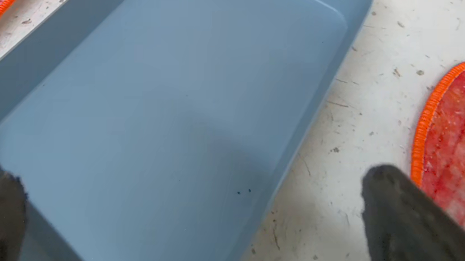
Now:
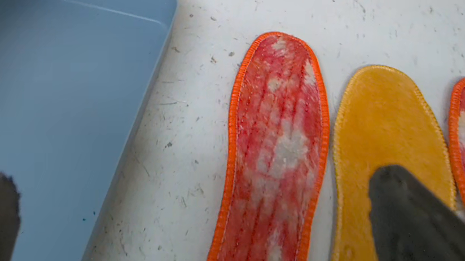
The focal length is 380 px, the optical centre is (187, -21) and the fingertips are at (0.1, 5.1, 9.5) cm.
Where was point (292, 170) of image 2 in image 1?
out of view
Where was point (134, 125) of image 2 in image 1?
[304, 117]
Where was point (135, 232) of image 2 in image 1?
[290, 229]
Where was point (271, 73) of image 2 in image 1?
out of view
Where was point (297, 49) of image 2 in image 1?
out of view
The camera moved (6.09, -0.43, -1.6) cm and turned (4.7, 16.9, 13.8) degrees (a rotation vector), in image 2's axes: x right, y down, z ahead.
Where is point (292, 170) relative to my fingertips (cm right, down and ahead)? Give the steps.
Same point in image 1: out of view, so can't triangulate
Estimated depth ≈ 26.2 cm
Right of the camera ≈ 7.2 cm
Down from the camera ≈ 12.3 cm
From the fingertips = (right, down, depth) - fingertips = (7.2, 12.3, 26.2) - (0.1, 5.1, 9.5) = (7.1, 7.2, 16.7) cm
If I closed now, would that point be between the fingertips? no
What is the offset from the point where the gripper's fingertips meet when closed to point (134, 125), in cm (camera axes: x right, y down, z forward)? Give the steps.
Same point in image 1: (304, 117)
Lens distortion: small
Without the rotation = (304, 117) rotated by (-4.7, -16.9, -13.8) degrees = (223, 126)
Shift in x = 223 - 134 = 89 px
Pixels from centre = 223 - 187 = 36 px
Depth = (focal length * move right - pixels from centre * move ahead) / shift = (380 * 6.09 - 36 * (-1.6)) / 89 = (2314.2 - (-57.6)) / 89 = 2371.8 / 89 = 26.6 cm
Right of the camera ≈ -3.7 cm
Down from the camera ≈ 9.6 cm
From the fingertips = (right, down, depth) - fingertips = (-3.7, 9.6, 26.6) - (0.1, 5.1, 9.5) = (-3.8, 4.5, 17.1) cm
If I closed now, would that point be between the fingertips? no
